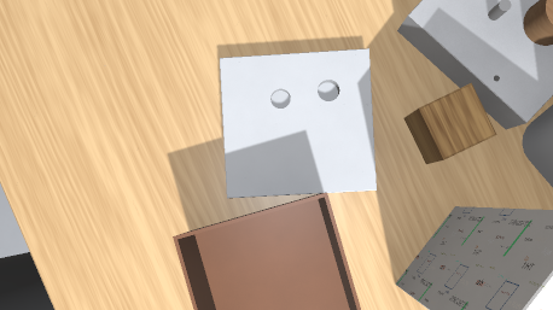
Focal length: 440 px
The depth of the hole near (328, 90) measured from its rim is 8 mm.
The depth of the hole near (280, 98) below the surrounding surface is 5 mm.
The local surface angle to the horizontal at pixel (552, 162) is 90°.
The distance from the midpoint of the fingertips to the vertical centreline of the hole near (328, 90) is 133 mm.
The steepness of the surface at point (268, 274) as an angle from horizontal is 0°.
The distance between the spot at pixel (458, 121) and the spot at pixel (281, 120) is 117 mm.
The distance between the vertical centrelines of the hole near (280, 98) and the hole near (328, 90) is 35 mm.
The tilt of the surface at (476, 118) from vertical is 90°.
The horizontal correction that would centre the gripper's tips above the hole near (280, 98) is 119 mm.
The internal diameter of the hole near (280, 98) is 14 mm.
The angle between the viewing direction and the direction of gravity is 6°.
